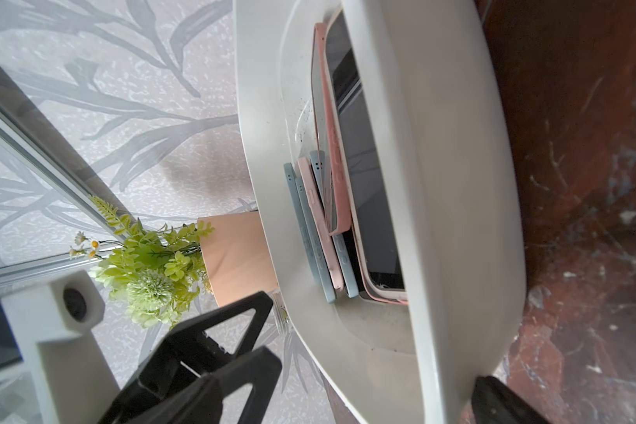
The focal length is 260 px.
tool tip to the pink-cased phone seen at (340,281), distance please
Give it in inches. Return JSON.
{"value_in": 7}
